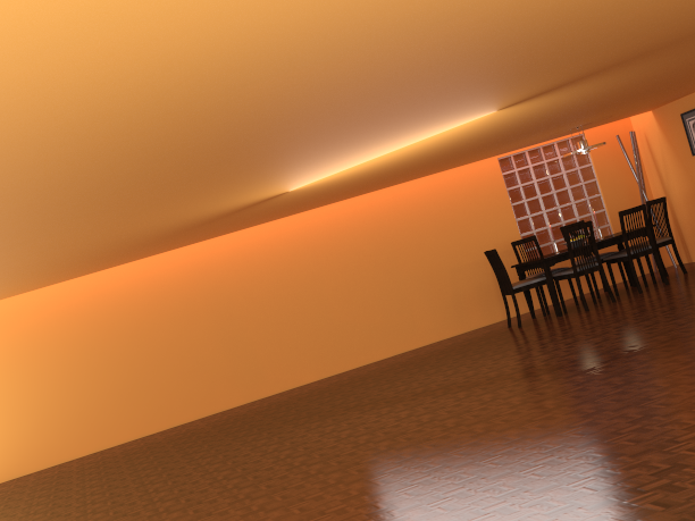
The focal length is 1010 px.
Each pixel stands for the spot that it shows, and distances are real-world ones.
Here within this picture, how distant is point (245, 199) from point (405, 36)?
382 centimetres

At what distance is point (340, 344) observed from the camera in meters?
10.7

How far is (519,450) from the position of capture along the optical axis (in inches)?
182

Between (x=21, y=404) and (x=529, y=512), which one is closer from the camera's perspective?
(x=529, y=512)

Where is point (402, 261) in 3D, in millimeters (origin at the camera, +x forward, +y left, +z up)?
(10922, -585, -16)

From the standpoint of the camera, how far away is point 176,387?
1016cm

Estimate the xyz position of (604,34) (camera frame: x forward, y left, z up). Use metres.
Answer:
(4.89, -1.19, 1.05)

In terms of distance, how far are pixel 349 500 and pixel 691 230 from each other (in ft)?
25.5

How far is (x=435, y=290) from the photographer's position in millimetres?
10994

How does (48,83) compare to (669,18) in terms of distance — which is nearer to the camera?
(48,83)

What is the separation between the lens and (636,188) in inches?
462

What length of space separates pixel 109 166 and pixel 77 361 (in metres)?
6.19

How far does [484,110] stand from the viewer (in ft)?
21.0

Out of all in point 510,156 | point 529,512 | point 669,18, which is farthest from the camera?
point 510,156

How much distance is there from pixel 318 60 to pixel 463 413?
3.11m

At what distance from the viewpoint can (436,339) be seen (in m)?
10.9

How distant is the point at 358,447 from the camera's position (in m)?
5.87

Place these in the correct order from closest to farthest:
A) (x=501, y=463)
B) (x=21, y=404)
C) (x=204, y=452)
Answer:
1. (x=501, y=463)
2. (x=204, y=452)
3. (x=21, y=404)

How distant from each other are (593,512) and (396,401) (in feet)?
13.0

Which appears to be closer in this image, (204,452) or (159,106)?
(159,106)

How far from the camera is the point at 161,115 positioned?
349 centimetres

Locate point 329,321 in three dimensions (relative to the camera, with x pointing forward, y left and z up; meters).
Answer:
(10.65, 0.19, -0.65)

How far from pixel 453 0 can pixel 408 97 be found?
1.66 m
